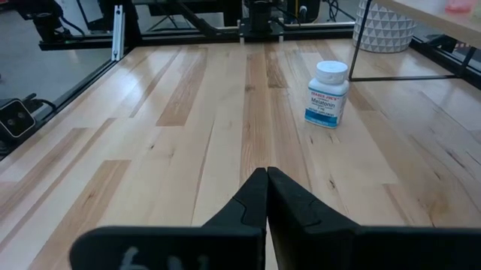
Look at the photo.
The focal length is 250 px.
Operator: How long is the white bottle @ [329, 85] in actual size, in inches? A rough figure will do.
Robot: 4 in
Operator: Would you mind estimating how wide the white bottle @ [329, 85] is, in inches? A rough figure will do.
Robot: 2 in
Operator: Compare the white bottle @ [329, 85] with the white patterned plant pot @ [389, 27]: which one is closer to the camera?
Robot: the white bottle
